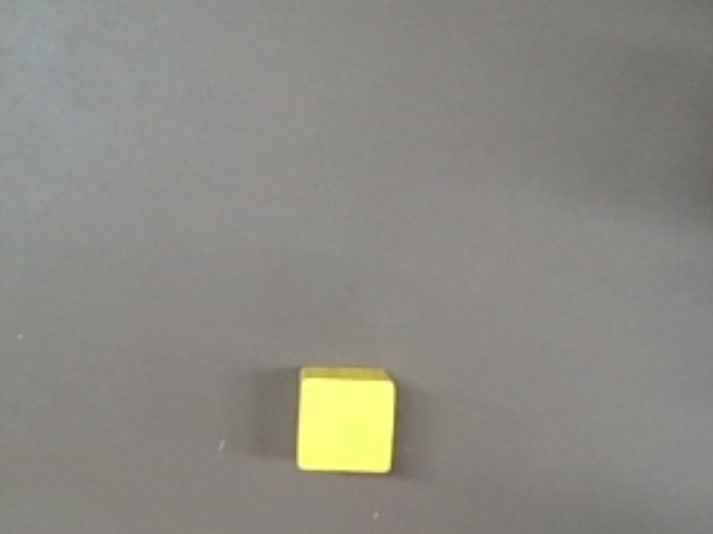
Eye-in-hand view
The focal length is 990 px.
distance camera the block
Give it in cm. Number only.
52.1
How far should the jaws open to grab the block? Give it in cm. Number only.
5.0
